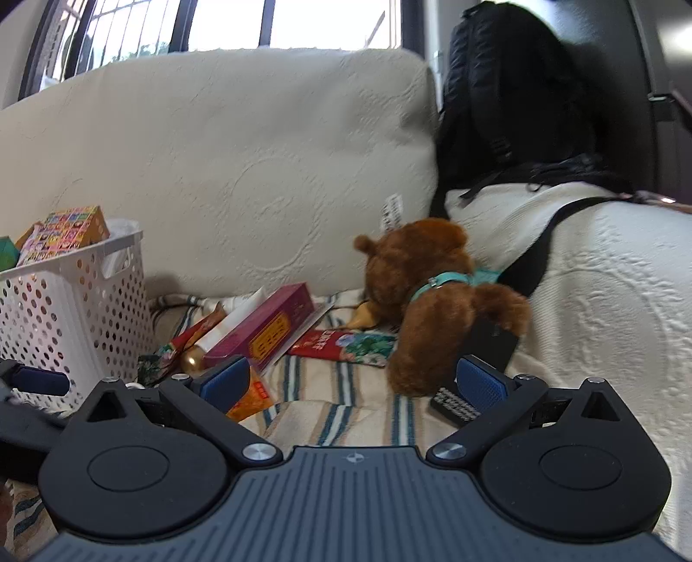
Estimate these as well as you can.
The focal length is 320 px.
Prompt: Need depth of the surface at (237, 265) from the camera. (in cm) Just the number.
Response: 45.3

Prompt: what is distance of the surface at (482, 91) to the camera
(in cm) Just the number.
Response: 44.7

Prompt: How far are the surface at (237, 265) and the surface at (360, 60) from each other in cm? Just the number.
Response: 39.7

Prompt: How far away from the viewer does the surface at (318, 59) sit in cm? Just the number.
Response: 45.3

Prompt: what depth is the surface at (360, 60) at
(in cm) Just the number.
Response: 46.3

